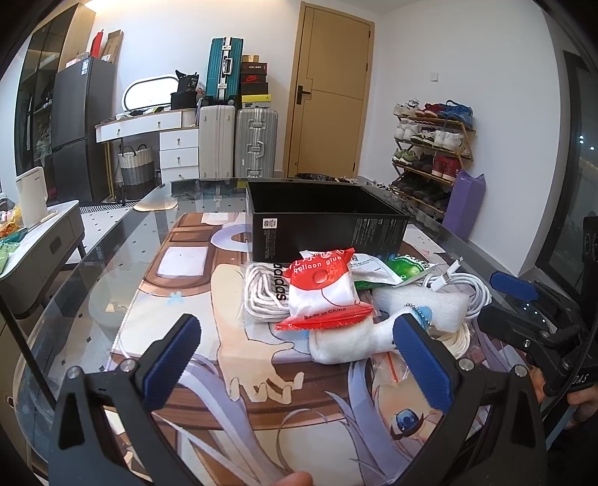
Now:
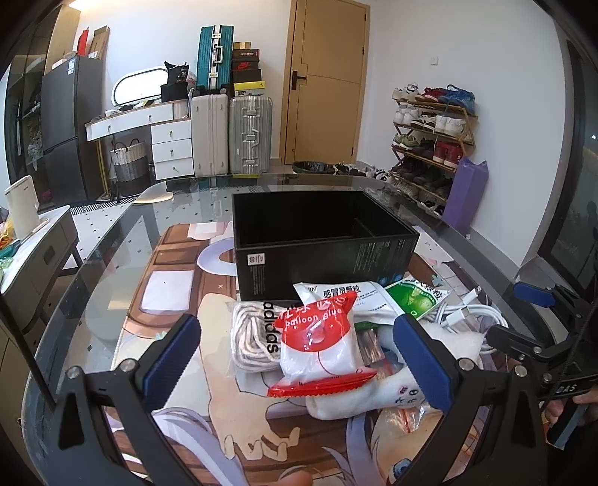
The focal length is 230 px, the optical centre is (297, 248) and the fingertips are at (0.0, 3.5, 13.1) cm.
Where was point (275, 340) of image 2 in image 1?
[283, 291]
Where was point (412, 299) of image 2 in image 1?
[403, 267]
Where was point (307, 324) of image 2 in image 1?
[312, 269]
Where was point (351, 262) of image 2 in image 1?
[349, 236]
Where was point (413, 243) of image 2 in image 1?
[404, 223]
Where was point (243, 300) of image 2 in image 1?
[255, 261]
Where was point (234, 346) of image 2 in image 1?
[246, 294]
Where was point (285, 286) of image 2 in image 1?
[292, 252]
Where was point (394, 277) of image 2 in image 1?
[388, 255]
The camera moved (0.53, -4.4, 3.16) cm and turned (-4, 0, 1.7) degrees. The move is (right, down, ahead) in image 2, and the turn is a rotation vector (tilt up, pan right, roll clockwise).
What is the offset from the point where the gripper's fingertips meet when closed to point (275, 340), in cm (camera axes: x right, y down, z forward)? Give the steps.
In image 1: (283, 291)
Lens distortion: too large to triangulate
Depth ≈ 15.6 cm
Right of the camera ≈ -1.6 cm
Down from the camera ≈ 6.6 cm
From the fingertips = (right, down, depth) - fingertips = (-1.6, 6.6, 15.6) - (0.0, 3.5, 13.1) = (-1.6, 3.1, 2.5) cm
Would closing now pinch that exact spot? no
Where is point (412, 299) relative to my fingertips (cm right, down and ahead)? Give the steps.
In image 1: (403, 267)
Lens distortion: too large to triangulate
Depth ≈ 18.2 cm
Right of the camera ≈ 10.2 cm
Down from the camera ≈ 4.5 cm
From the fingertips = (right, down, depth) - fingertips = (10.2, 4.5, 18.2) - (0.0, 3.5, 13.1) = (10.2, 1.0, 5.1) cm
Would closing now pinch that exact spot? no
